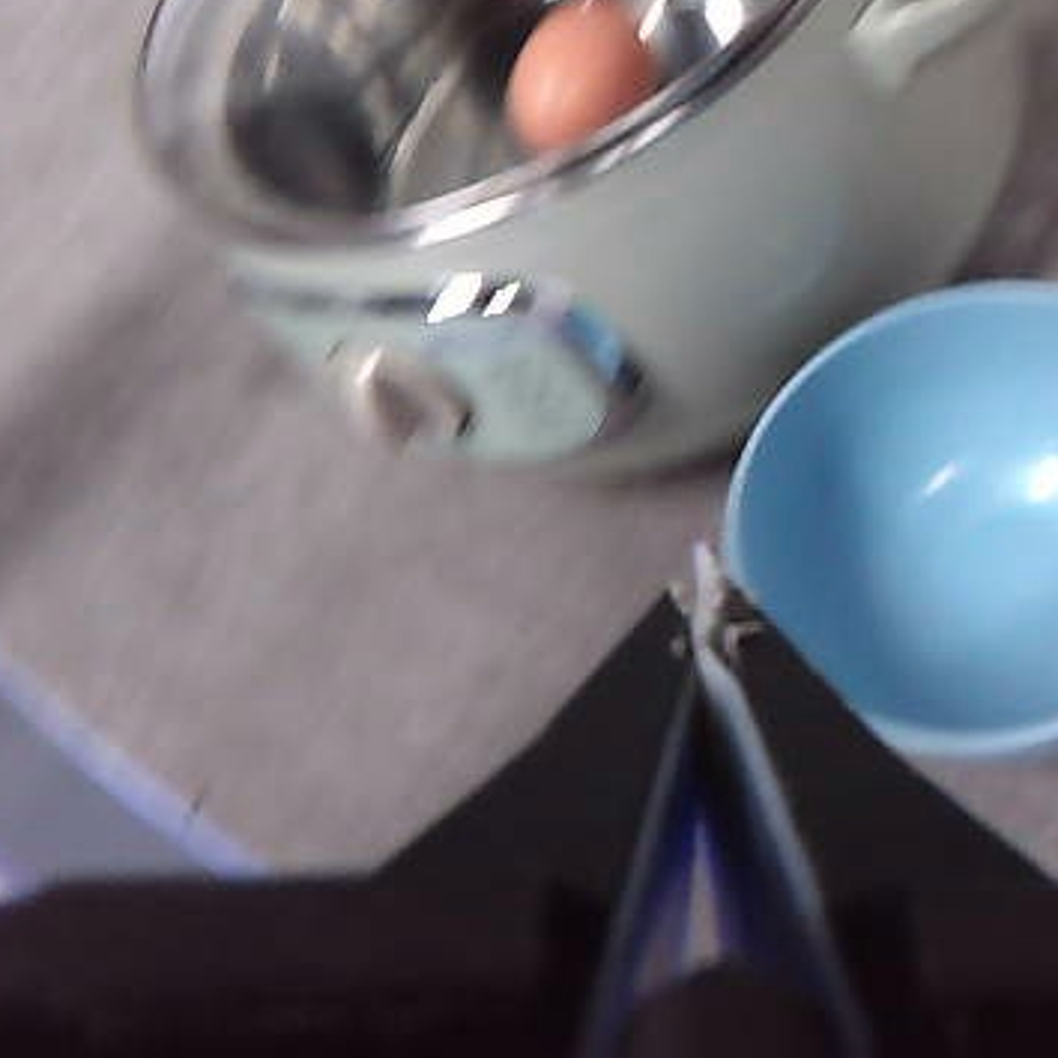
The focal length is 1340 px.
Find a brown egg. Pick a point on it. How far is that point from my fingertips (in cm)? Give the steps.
Where the fingertips would meet: at (704, 620), depth ≈ 13.4 cm
Brown egg: at (584, 67), depth ≈ 41.3 cm
Ahead = object depth - fingertip depth = 41.3 - 13.4 = 27.9 cm
Right of the fingertips ≈ -3.7 cm
Down from the fingertips ≈ -11.6 cm
Total distance = √(ahead² + right² + down²) = √(27.9² + (-3.7)² + (-11.6)²) = 30.4 cm
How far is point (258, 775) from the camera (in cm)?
42.1
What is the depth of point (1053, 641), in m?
0.34
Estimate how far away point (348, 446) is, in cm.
48.7
